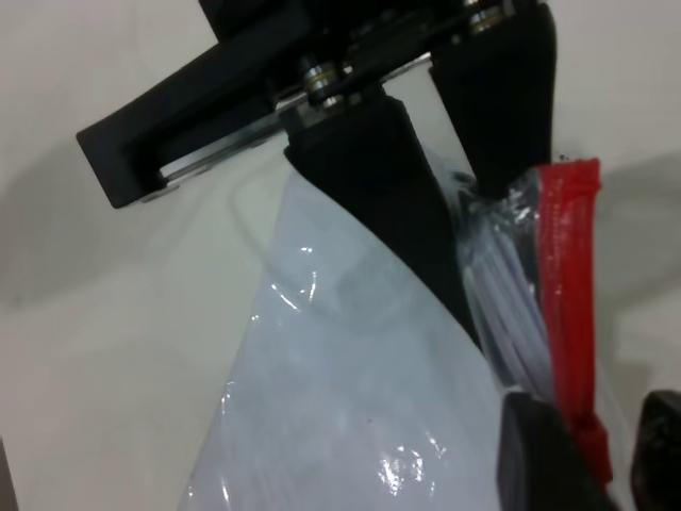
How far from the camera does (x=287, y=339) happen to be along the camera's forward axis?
296mm

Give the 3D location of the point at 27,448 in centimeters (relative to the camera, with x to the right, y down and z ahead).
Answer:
(-16.0, 9.8, 33.9)

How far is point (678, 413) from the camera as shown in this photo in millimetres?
113

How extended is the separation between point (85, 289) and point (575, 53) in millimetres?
279

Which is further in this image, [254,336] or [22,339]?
[22,339]

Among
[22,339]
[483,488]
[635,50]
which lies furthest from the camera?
[22,339]

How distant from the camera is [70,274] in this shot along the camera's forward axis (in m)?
0.374

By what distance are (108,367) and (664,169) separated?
0.274 metres

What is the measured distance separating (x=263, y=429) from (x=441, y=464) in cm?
8.1

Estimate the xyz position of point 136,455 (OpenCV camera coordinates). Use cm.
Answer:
(-9.3, 9.2, 30.8)

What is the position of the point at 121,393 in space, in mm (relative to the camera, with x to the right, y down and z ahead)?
(-106, 66, 326)

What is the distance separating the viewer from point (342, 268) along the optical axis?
298mm

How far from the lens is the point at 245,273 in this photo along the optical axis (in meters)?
0.321

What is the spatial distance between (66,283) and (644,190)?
301 millimetres

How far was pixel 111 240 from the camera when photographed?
37.1 cm

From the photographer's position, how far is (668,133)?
0.849ft

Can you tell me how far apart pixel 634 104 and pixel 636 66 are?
0.74 inches

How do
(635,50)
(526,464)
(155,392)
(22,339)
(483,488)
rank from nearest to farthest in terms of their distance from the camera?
(526,464), (483,488), (635,50), (155,392), (22,339)

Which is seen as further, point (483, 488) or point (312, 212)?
point (312, 212)

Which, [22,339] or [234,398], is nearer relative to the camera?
[234,398]

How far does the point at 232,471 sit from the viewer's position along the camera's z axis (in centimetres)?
28.4

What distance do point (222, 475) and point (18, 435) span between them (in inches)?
5.22

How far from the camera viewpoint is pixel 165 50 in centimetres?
41.5
